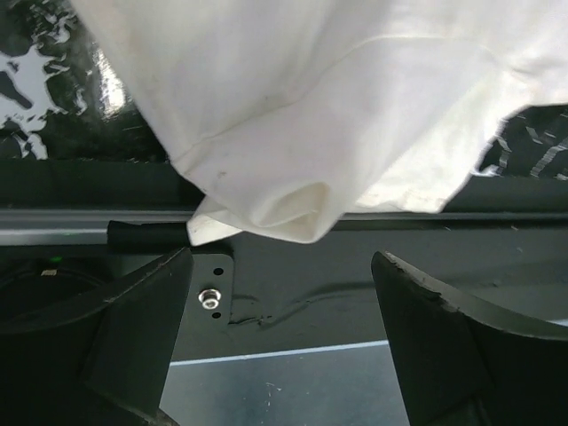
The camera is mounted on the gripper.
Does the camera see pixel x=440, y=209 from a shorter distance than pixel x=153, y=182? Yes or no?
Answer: no
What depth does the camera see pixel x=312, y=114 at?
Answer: 153 millimeters
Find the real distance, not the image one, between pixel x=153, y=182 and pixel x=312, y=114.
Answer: 99 millimeters
